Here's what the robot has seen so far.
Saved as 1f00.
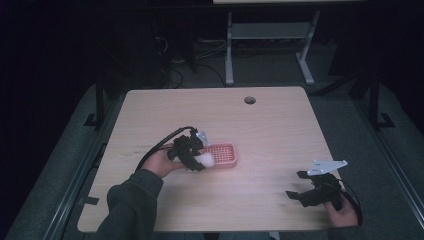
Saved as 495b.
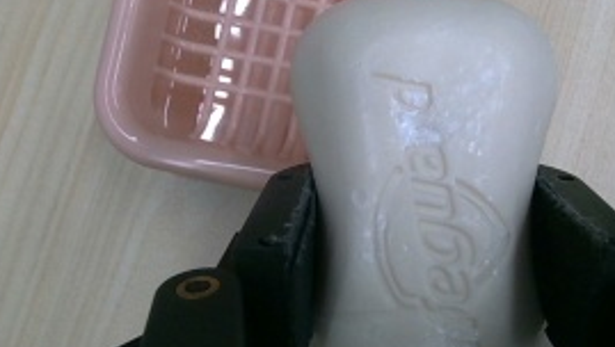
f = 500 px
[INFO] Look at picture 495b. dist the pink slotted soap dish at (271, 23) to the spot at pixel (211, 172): 51 millimeters
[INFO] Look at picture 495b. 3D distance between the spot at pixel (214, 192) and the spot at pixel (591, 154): 123 millimeters
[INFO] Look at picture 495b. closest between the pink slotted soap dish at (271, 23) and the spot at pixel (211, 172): the spot at pixel (211, 172)
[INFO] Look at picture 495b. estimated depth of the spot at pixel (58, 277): 171 millimeters
